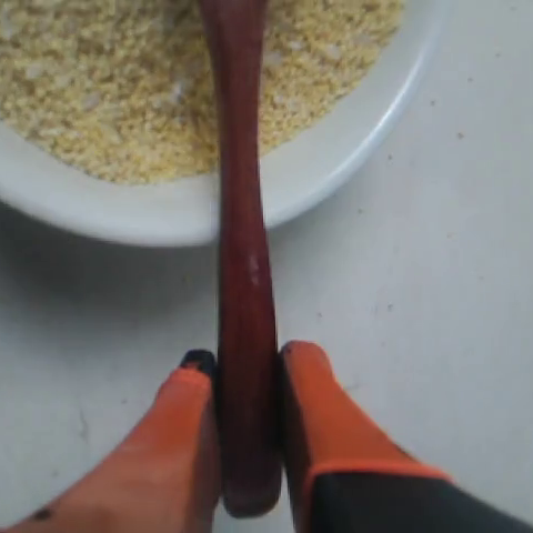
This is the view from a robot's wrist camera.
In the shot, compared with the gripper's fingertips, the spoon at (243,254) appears higher.
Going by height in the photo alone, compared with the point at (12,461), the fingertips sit higher.
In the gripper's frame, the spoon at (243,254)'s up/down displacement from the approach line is 3.5 cm up.
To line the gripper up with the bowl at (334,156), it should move 1.9 cm to the right and 4.9 cm up.
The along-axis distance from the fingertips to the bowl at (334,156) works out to 1.9 cm.
